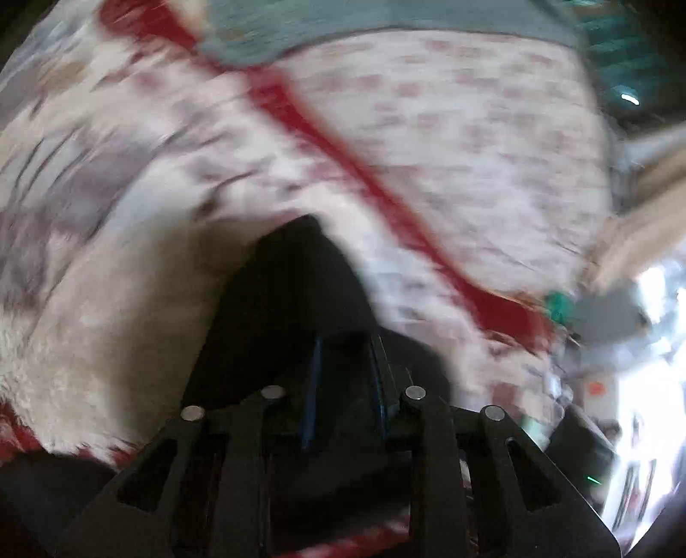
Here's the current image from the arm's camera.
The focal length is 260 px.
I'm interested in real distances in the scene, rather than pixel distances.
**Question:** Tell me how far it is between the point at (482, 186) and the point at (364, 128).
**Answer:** Approx. 24cm

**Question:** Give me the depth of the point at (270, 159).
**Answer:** Approx. 20cm

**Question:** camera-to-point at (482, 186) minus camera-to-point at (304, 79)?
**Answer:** Approx. 13cm

